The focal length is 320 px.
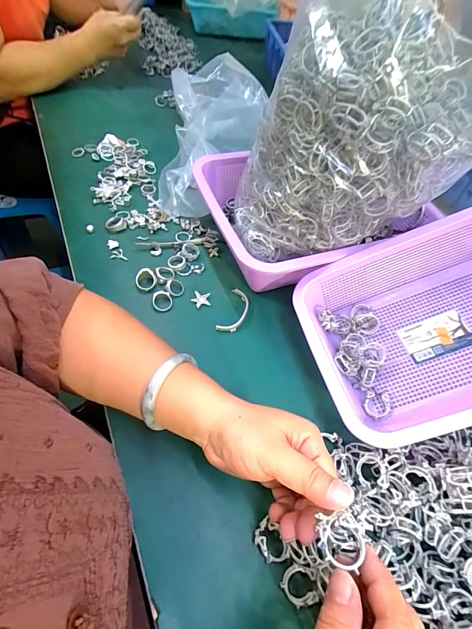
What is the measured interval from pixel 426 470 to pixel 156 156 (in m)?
0.568

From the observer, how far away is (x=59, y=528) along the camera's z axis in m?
0.186

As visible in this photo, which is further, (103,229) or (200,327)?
(103,229)

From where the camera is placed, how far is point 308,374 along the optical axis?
0.362m

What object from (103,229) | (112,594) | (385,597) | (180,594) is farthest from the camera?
(103,229)

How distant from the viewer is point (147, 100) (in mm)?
648

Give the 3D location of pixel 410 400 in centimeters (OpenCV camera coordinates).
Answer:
(18.4, 9.1, 33.9)

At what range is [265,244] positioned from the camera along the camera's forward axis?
0.378m

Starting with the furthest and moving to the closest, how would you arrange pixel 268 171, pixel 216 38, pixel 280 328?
pixel 216 38 → pixel 280 328 → pixel 268 171

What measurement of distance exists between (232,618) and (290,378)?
206 mm

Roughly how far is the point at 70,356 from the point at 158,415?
0.297ft

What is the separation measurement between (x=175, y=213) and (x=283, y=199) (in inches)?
7.68

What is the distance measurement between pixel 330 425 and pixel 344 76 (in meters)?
0.303

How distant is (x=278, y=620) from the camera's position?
0.241 m

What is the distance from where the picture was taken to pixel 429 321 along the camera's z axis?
0.367m

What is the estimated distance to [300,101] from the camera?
272 millimetres

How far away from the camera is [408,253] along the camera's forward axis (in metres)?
0.362

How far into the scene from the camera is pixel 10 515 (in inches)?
6.57

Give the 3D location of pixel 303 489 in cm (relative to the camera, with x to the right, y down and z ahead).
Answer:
(4.2, 10.9, 20.1)

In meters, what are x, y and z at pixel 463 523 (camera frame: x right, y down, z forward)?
(0.194, 0.178, 0.275)

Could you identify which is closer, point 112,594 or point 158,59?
point 112,594

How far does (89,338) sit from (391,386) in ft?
1.007
